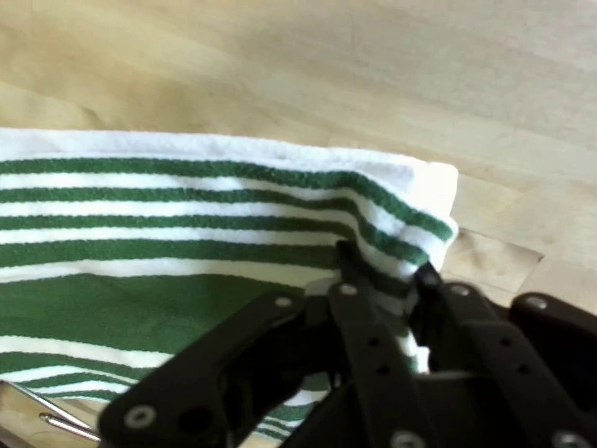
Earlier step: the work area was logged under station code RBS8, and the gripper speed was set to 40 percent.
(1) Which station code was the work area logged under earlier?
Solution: The work area was logged under station code RBS8.
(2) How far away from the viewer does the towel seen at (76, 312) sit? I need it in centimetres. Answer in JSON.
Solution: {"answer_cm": 21.1}
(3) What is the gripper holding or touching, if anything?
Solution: A green and white striped cloth
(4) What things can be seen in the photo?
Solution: Striped towel, black gripper, wooden surface, shiny metal object
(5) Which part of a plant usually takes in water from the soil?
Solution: The roots
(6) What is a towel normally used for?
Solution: A towel is normally used for drying or wiping things.
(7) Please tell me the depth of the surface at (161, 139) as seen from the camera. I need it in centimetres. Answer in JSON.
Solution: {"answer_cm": 17.1}
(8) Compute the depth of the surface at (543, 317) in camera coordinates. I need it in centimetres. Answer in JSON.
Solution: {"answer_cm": 11.5}
